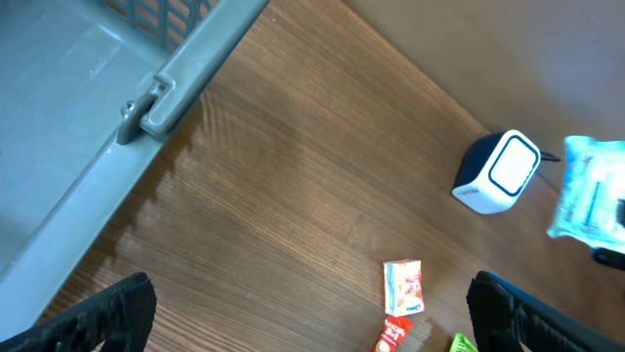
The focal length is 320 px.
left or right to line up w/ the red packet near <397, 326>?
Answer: right
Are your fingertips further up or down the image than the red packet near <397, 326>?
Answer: up
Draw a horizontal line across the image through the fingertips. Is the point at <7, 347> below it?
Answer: yes
